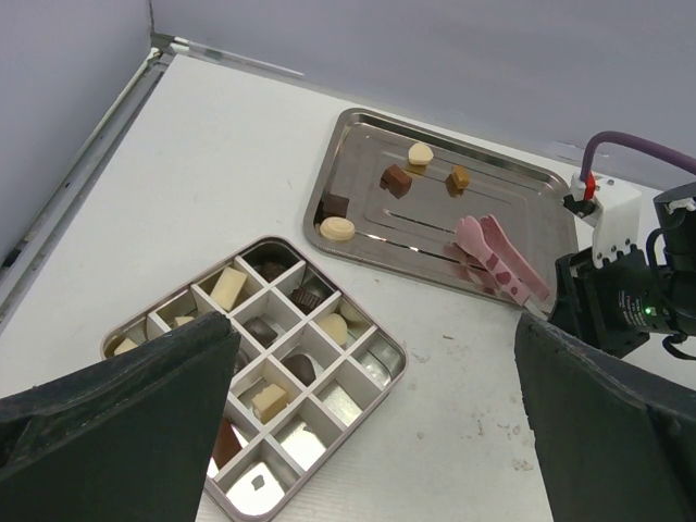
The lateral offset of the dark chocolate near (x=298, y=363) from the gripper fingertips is seven centimetres left.
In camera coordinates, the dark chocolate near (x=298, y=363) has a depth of forty centimetres.
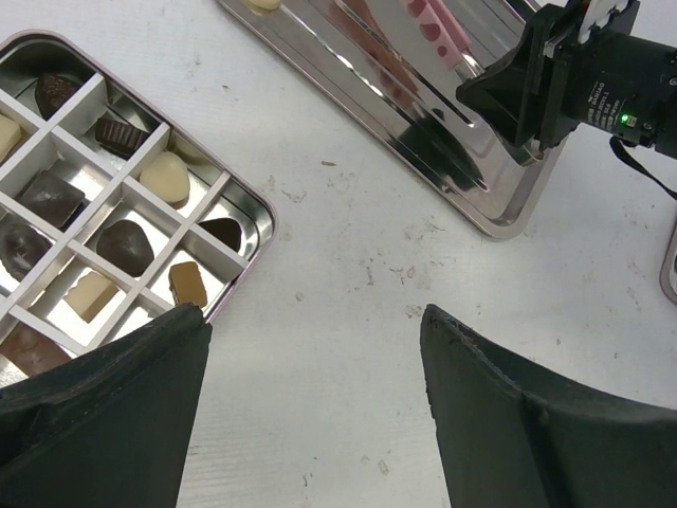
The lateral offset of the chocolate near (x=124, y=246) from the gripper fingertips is twelve centimetres left.
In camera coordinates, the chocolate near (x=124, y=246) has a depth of twenty-seven centimetres.
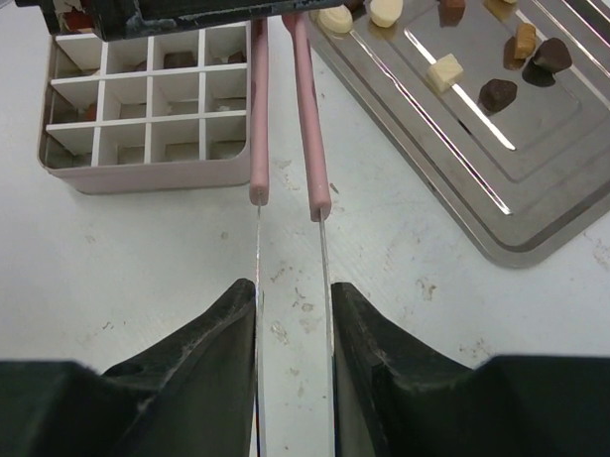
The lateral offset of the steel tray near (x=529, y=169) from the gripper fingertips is twenty-one centimetres right.
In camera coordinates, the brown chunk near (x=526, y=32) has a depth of forty-one centimetres.
